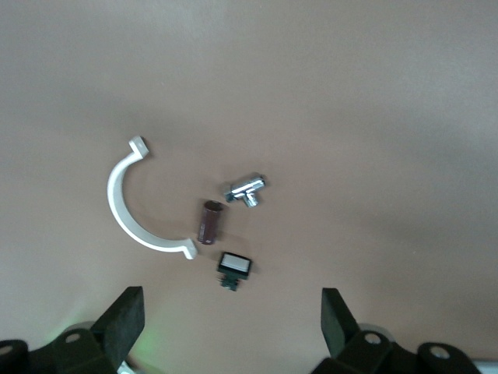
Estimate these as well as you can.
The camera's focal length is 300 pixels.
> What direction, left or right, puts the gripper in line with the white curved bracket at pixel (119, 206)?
Pretty sure it's left.
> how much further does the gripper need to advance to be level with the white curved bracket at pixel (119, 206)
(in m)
The white curved bracket at pixel (119, 206): 0.304 meters.
